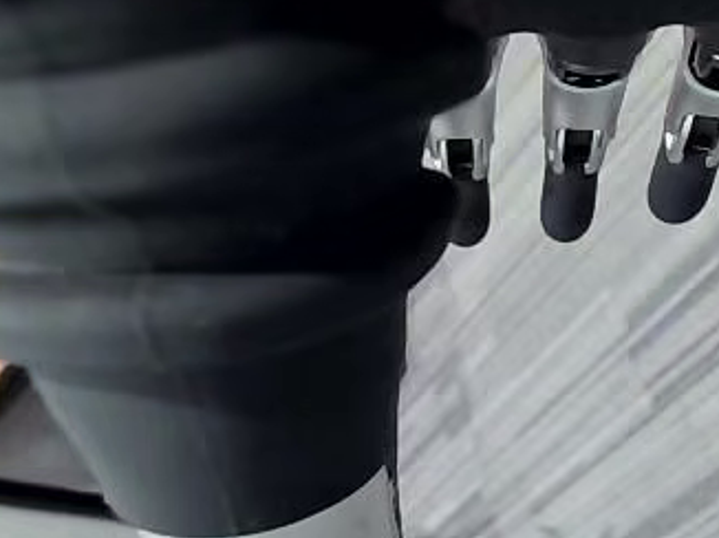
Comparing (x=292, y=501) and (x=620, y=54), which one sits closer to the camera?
(x=292, y=501)

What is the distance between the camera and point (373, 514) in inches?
3.19

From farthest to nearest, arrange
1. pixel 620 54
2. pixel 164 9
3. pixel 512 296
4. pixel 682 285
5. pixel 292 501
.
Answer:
pixel 512 296
pixel 682 285
pixel 620 54
pixel 292 501
pixel 164 9

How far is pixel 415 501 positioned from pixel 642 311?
0.517 meters

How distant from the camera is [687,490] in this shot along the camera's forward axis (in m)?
0.683

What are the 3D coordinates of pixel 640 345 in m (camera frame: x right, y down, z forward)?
(0.363, 0.094, 0.820)

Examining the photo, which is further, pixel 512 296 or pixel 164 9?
pixel 512 296

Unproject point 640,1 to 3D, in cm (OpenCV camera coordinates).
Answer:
(2.9, -2.7, 7.0)

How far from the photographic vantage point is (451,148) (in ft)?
0.527

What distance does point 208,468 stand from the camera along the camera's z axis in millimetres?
70

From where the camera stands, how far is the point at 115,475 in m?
0.075

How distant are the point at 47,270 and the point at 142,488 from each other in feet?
0.082

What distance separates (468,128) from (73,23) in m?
0.107

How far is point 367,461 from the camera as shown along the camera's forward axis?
0.254 ft

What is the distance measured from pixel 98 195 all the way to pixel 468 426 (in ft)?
3.456

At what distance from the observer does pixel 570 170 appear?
0.579ft

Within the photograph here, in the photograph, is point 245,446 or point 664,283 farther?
point 664,283

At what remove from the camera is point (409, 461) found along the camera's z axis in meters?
1.160

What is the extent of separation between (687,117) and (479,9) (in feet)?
0.342

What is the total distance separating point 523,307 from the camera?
1.054 metres

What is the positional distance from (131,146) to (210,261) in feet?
0.035

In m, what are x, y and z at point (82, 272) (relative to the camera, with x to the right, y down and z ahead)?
(-0.024, 0.001, 0.064)

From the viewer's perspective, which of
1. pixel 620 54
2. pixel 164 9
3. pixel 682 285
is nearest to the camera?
pixel 164 9
